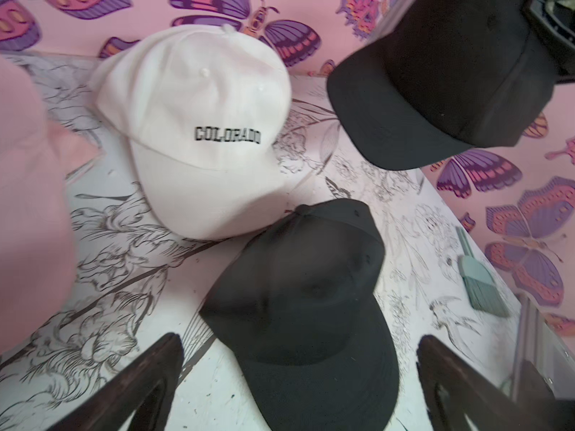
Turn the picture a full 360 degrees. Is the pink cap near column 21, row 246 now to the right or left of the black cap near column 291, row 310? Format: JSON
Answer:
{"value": "left"}
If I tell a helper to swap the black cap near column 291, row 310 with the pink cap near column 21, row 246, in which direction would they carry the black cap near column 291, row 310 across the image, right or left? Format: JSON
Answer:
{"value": "left"}
